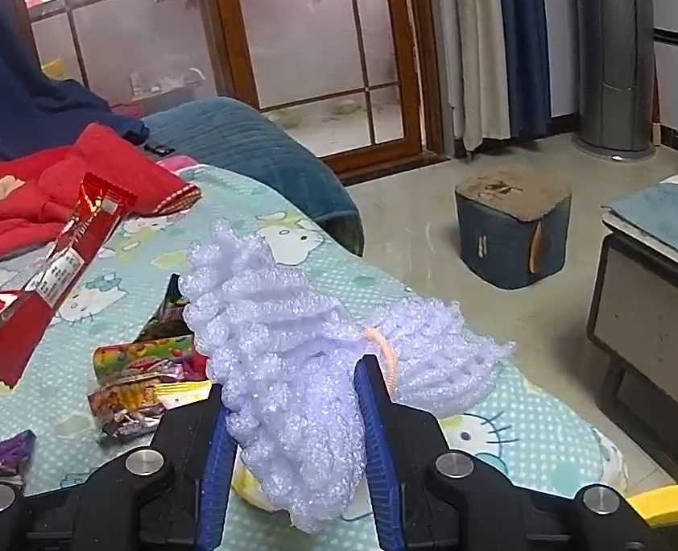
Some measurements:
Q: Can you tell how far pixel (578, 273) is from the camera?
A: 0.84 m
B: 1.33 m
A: B
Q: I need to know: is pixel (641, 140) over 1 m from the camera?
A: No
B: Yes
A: B
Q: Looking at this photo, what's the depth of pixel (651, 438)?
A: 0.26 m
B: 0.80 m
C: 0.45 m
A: B
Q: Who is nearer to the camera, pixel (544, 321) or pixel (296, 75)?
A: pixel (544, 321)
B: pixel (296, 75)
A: A
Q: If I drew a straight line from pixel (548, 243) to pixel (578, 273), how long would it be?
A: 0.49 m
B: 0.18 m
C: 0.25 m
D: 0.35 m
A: B
